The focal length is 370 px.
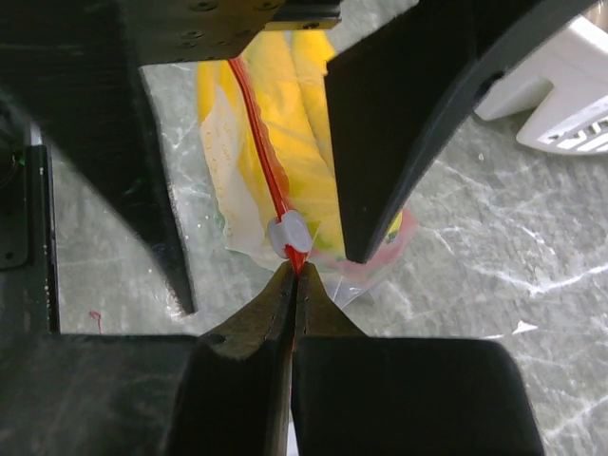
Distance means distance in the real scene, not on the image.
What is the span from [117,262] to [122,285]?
22mm

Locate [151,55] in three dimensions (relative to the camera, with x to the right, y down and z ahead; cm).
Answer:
(-4.7, -5.0, 10.8)

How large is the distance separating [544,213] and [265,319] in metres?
0.394

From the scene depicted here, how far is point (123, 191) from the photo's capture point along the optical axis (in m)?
0.075

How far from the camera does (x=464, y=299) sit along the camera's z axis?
35.7cm

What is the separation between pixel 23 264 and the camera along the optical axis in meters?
0.328

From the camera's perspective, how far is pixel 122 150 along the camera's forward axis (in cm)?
6.7

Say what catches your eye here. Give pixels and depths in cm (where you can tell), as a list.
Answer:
- white slider [288, 234]: 12.9 cm
- orange-red zip strip [256, 123]

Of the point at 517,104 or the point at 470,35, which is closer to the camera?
the point at 470,35

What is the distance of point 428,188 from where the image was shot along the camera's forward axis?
0.383m

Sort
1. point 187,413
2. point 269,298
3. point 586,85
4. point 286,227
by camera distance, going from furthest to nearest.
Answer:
point 586,85
point 286,227
point 269,298
point 187,413

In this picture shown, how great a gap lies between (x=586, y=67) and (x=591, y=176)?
18.1 cm

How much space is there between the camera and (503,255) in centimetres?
37.2

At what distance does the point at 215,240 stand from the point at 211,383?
32.3 centimetres

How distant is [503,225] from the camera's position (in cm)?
37.9

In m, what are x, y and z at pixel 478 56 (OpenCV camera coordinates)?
(0.036, -0.037, 0.080)

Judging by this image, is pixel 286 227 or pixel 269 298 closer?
pixel 269 298

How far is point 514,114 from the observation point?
1.351 feet
